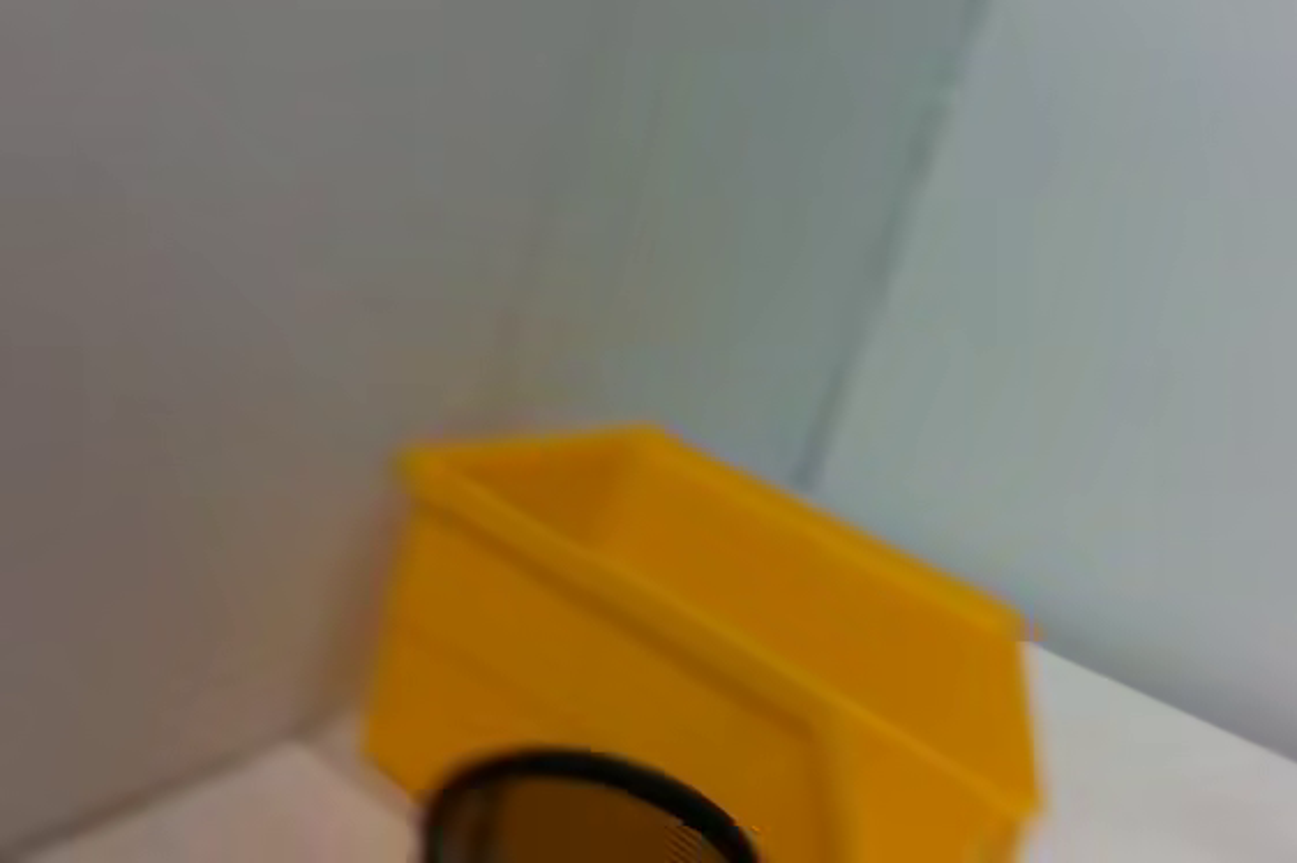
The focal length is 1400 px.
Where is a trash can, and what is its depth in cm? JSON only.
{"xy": [695, 644], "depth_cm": 42.1}
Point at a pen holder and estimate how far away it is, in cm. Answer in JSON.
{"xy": [589, 808], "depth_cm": 36.1}
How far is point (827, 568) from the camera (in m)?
0.542
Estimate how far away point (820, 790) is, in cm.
40.0
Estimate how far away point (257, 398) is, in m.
0.431
